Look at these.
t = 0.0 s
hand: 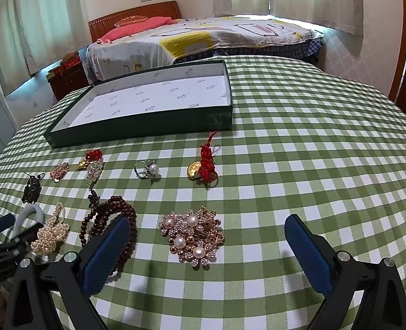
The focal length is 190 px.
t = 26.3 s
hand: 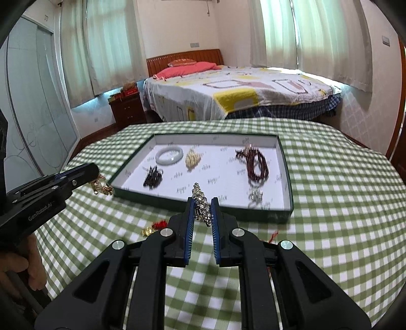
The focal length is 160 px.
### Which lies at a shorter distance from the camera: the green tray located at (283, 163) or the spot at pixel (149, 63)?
the green tray located at (283, 163)

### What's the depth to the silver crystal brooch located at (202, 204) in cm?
12.4 cm

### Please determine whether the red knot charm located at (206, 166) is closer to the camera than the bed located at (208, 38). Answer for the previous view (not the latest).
yes

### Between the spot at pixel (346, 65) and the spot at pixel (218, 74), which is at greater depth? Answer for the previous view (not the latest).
the spot at pixel (346, 65)

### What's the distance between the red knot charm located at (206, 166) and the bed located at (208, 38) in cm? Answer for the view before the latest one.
65.8 cm

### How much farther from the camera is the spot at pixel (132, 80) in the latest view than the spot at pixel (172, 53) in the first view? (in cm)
141.8 cm

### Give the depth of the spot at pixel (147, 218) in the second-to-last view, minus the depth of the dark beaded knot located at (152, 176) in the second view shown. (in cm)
-14.2 cm

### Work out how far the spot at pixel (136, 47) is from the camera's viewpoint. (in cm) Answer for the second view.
171.3 cm

